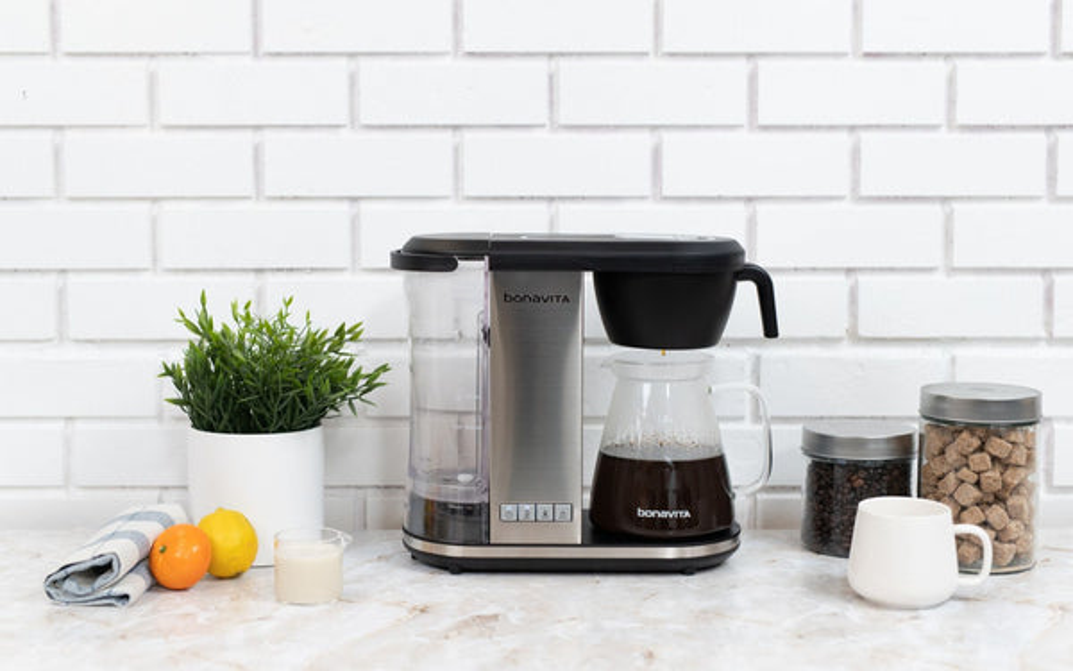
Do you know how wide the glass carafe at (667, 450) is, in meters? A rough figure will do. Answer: 0.16 meters.
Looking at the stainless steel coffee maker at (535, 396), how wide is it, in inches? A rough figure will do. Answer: 13 inches.
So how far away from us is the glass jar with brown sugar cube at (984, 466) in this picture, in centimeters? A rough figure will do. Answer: 173 centimeters.
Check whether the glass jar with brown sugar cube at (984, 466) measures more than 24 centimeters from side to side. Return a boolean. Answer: False
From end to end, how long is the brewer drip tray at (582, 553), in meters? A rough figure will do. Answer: 0.30 meters.
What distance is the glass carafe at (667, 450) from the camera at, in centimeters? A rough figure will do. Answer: 175 centimeters.
